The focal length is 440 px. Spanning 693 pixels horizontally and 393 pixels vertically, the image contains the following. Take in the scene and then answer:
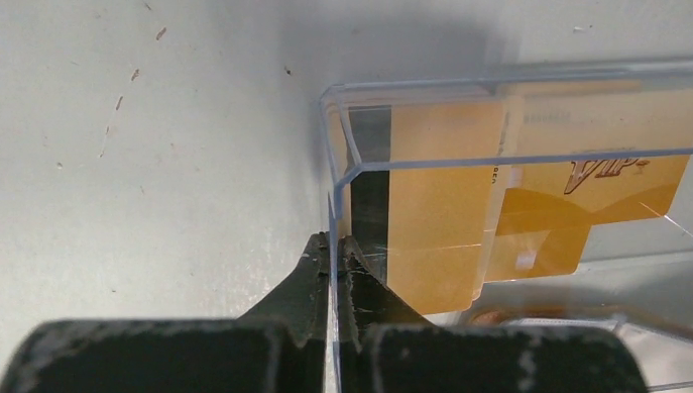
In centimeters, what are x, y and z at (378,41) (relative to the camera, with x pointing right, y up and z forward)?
(1.0, 4.9, 13.7)

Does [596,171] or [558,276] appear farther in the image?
[558,276]

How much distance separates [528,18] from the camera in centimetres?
14.0

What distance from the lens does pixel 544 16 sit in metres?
0.141

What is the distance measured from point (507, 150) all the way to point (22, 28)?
155 mm

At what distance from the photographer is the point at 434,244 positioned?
0.512 ft

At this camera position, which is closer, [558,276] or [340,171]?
[340,171]

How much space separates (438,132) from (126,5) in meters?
0.100

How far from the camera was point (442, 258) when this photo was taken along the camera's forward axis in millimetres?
160

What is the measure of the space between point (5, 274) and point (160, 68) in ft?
0.340

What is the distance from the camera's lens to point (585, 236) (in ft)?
0.609

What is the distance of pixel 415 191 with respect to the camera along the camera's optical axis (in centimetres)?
14.3

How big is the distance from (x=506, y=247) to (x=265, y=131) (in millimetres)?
109

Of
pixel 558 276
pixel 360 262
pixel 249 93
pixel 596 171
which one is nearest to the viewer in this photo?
pixel 360 262

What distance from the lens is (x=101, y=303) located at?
174 mm

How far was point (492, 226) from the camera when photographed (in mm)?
162

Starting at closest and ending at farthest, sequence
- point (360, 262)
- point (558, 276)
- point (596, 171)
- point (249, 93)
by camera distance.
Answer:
point (360, 262) < point (249, 93) < point (596, 171) < point (558, 276)

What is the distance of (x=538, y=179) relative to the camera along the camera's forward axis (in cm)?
16.4

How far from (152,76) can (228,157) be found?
0.114 feet

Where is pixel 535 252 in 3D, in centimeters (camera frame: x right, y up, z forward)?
(8.0, -2.4, 18.5)

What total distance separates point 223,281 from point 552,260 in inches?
5.54

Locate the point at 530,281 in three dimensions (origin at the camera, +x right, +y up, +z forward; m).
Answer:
(0.085, -0.039, 0.201)

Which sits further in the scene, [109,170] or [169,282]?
[169,282]
